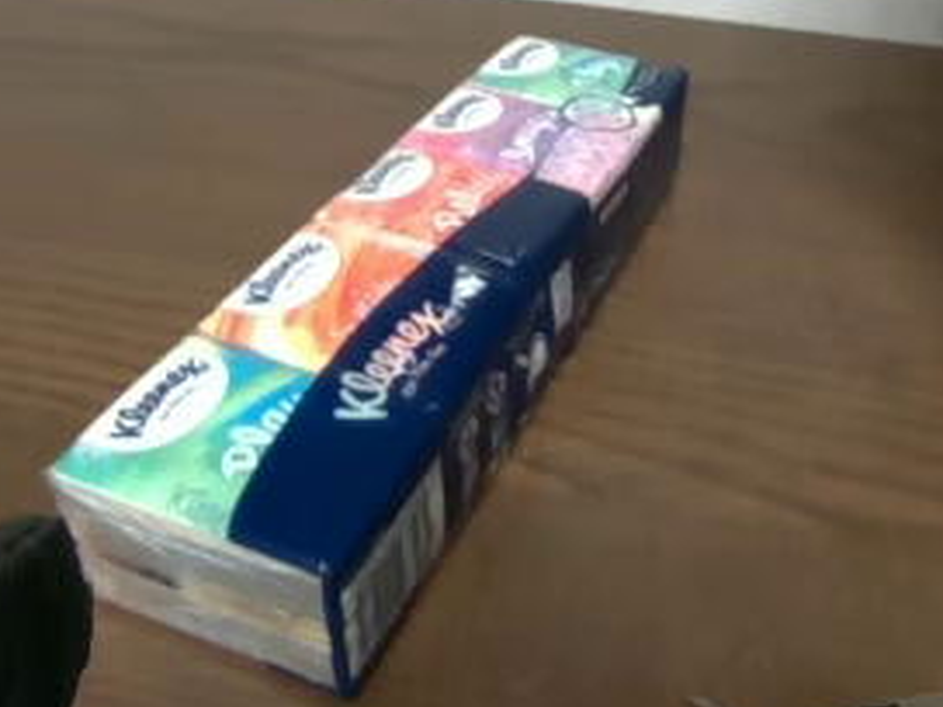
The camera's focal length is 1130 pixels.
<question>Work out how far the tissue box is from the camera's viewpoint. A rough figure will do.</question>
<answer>25 centimetres.</answer>
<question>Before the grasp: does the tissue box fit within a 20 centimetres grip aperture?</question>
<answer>yes</answer>
